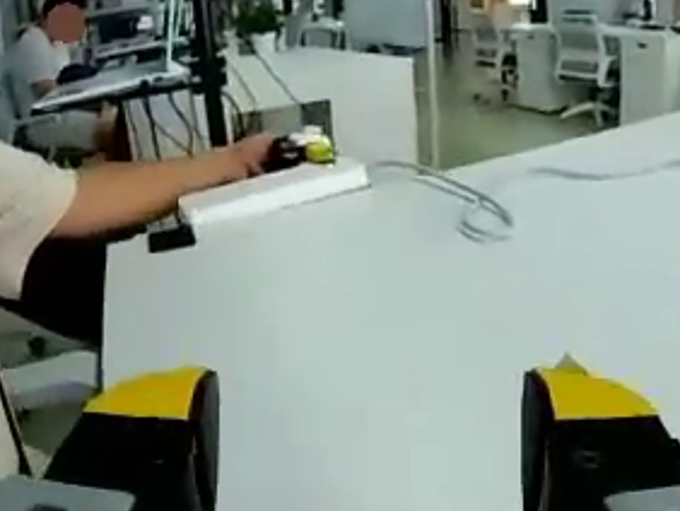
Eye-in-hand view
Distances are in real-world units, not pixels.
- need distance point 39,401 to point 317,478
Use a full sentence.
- The estimated distance from point 317,478 to point 39,401 is 36.2 centimetres.
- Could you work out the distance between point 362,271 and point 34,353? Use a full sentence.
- Taking depth into account, point 362,271 and point 34,353 are 156.5 centimetres apart.
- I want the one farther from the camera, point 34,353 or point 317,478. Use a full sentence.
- Of point 34,353 and point 317,478, the one sitting further away is point 34,353.
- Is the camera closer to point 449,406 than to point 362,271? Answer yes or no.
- yes
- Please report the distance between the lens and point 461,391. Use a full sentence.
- Point 461,391 sits 29.0 centimetres from the camera.
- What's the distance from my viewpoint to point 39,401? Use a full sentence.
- Point 39,401 lies at roughly 44.7 centimetres from the camera.
